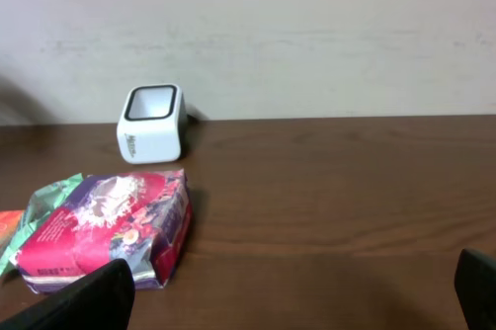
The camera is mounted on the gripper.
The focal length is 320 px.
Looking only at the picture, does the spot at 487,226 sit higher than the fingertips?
Yes
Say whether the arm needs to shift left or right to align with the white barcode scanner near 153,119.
Left
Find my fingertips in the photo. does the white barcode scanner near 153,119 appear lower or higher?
Higher
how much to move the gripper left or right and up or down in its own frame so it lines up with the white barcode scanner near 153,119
19.8 centimetres left / 5.8 centimetres down
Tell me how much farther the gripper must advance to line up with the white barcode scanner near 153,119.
38.0 centimetres
